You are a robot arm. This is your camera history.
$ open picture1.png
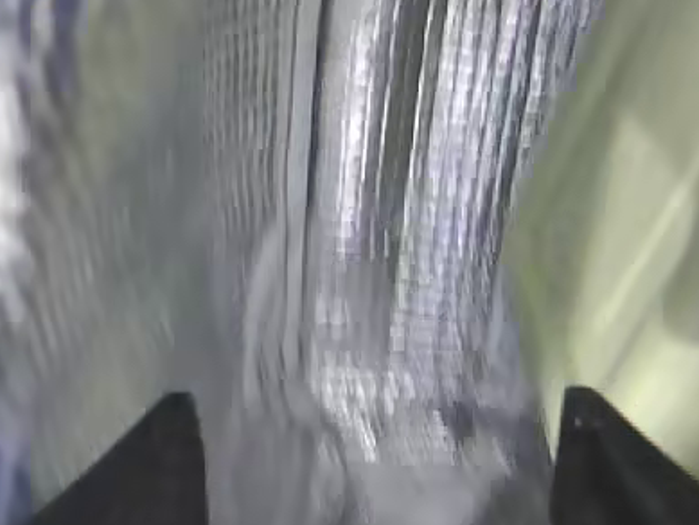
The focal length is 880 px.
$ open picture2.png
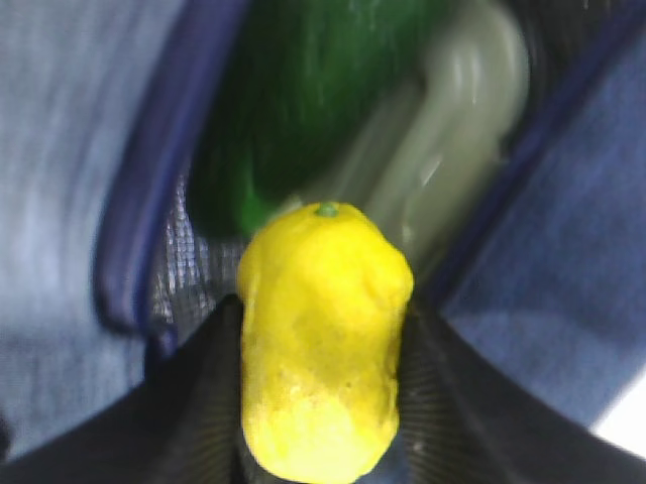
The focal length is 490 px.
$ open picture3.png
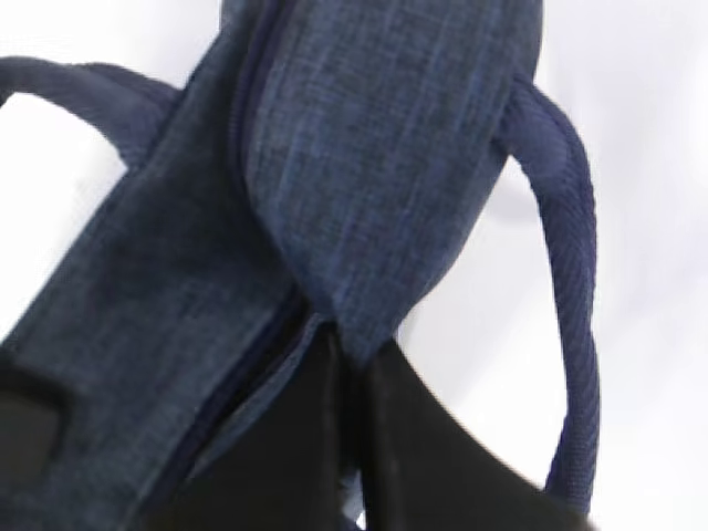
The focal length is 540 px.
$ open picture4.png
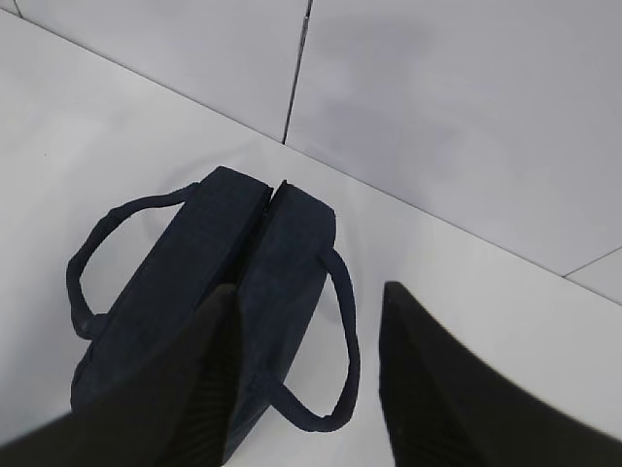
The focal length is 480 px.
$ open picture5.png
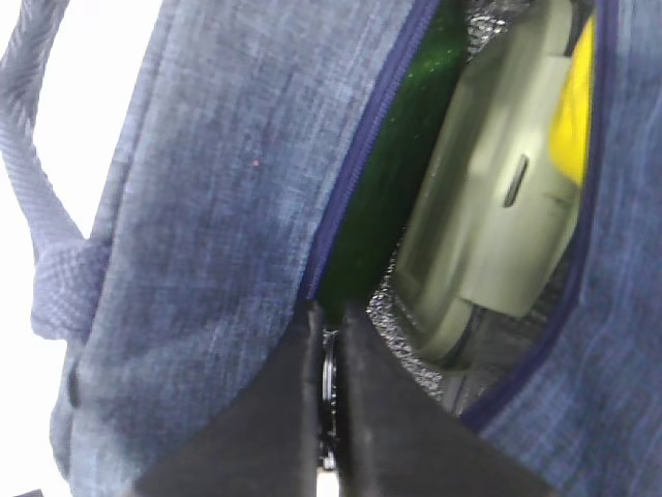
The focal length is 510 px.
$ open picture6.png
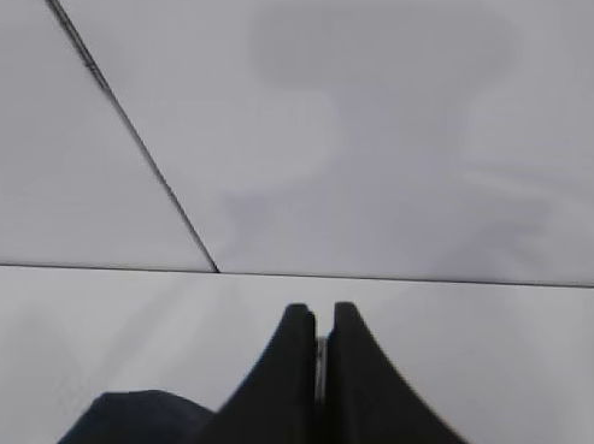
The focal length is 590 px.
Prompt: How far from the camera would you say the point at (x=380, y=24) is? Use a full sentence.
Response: In camera coordinates, the point at (x=380, y=24) has a depth of 19.5 centimeters.

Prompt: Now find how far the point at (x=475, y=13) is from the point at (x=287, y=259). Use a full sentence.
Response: The vector from the point at (x=287, y=259) to the point at (x=475, y=13) has a length of 20.5 centimeters.

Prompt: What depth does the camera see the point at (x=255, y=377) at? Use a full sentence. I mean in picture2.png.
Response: The distance between the lens and the point at (x=255, y=377) is 10.6 centimeters.

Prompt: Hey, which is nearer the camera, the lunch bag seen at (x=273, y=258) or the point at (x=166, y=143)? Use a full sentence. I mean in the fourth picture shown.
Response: Comparing the lunch bag seen at (x=273, y=258) and the point at (x=166, y=143), the smaller distance from the camera belongs to the lunch bag seen at (x=273, y=258).

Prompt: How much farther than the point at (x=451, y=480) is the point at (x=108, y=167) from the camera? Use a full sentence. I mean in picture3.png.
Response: From the viewpoint, the point at (x=108, y=167) is farther than the point at (x=451, y=480) by approximately 27.4 centimeters.

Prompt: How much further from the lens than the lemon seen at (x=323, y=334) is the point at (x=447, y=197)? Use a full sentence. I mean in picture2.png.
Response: Behind the lemon seen at (x=323, y=334), at a greater camera distance, sits the point at (x=447, y=197), by 4.8 centimeters.

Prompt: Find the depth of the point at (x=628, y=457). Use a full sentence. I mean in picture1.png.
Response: The point at (x=628, y=457) lies at roughly 9.7 centimeters from the camera.

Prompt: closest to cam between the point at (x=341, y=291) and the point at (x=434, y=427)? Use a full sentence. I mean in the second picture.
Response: Of the point at (x=341, y=291) and the point at (x=434, y=427), the camera is closer to the point at (x=434, y=427).

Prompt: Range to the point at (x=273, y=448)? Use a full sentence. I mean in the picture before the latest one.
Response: The distance between the lens and the point at (x=273, y=448) is 6.5 centimeters.

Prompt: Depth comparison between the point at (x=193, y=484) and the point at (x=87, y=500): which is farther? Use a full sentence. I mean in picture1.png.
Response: Of the point at (x=193, y=484) and the point at (x=87, y=500), the camera is farther from the point at (x=193, y=484).

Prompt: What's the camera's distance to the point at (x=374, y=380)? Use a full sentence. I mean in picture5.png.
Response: Relative to the camera, the point at (x=374, y=380) sits at a depth of 8.3 centimeters.

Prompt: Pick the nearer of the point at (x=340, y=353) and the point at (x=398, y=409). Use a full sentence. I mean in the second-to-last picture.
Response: For the point at (x=340, y=353) versus the point at (x=398, y=409), closer to the camera is the point at (x=398, y=409).

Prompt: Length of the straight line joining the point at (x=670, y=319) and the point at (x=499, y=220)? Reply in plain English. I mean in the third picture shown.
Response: Straight-line distance, the point at (x=670, y=319) to the point at (x=499, y=220): 11.4 centimeters.

